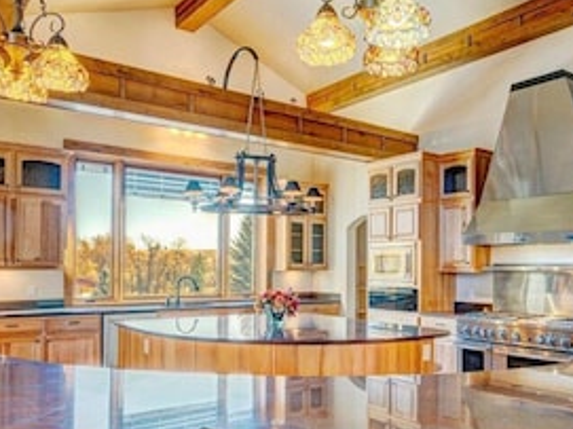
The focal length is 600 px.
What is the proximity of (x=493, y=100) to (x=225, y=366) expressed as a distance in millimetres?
4124

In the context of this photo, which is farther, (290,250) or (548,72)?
(290,250)

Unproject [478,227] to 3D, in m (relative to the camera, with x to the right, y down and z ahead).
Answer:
(1.90, 0.14, 5.90)

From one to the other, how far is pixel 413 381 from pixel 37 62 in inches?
75.5

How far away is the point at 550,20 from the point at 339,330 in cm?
306

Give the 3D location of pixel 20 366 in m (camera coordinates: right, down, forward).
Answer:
(-1.17, 0.68, 2.64)

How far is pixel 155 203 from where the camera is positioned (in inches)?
292

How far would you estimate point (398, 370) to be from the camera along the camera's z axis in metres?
4.38

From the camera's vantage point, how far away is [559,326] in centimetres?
485

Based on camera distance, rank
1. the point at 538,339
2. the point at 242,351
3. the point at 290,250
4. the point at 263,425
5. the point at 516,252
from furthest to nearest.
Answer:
the point at 290,250 → the point at 516,252 → the point at 538,339 → the point at 242,351 → the point at 263,425

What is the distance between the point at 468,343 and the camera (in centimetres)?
555

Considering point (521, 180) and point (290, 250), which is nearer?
point (521, 180)

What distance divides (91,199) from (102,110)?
76.4 inches

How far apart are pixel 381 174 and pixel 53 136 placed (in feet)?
11.9

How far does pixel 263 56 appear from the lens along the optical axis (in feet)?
24.0

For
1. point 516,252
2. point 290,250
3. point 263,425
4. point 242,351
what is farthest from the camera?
point 290,250

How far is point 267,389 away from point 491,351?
3.68 meters

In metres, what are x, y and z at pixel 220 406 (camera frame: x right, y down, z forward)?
(-0.22, 0.65, 1.98)

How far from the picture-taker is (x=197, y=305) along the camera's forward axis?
7.25 meters

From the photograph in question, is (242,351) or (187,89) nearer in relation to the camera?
(242,351)

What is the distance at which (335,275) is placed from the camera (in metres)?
8.47

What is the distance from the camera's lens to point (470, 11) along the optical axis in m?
5.47

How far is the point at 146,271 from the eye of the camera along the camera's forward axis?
7262mm
